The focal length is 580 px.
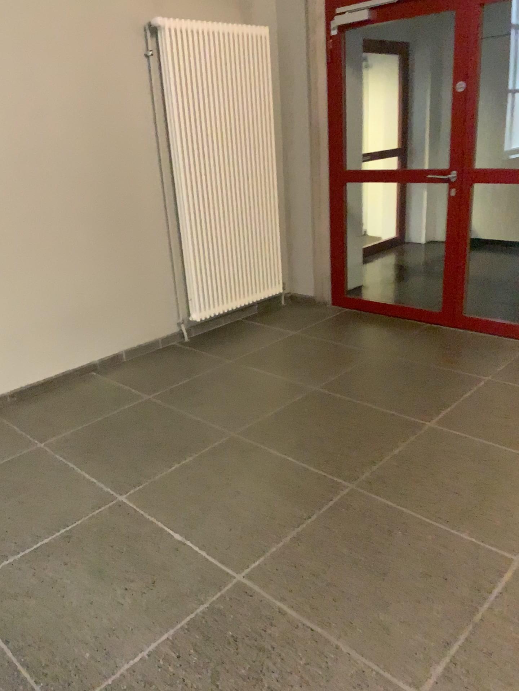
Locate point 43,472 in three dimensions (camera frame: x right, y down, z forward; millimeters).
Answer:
(-1005, 629, 2693)

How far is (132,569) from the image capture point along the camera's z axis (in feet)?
6.74

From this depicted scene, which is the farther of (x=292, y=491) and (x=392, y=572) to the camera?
(x=292, y=491)

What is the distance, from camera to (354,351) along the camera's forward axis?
12.7ft

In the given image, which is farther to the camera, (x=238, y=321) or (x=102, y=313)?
(x=238, y=321)

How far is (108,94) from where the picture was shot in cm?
355

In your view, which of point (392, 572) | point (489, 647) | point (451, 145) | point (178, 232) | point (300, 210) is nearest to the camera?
point (489, 647)

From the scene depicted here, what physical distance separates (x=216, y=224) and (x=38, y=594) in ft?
9.44

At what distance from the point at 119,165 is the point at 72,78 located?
0.56m

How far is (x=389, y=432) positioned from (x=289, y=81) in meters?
2.94

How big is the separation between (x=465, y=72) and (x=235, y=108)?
5.13ft

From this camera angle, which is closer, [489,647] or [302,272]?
[489,647]

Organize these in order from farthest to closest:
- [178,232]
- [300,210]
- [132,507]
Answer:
[300,210], [178,232], [132,507]

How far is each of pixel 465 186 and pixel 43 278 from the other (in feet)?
8.91

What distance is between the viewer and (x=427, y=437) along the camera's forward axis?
277 cm

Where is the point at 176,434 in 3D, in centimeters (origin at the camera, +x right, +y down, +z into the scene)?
(-43, 50, 297)

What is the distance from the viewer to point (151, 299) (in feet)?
13.5

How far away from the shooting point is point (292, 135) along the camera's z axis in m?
4.54

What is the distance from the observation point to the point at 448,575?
1.94 meters

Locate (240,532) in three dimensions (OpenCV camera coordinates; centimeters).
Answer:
(-7, 74, 221)

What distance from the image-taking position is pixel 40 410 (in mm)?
3324

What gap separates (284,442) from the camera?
9.27 ft

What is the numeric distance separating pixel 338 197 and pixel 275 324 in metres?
1.16
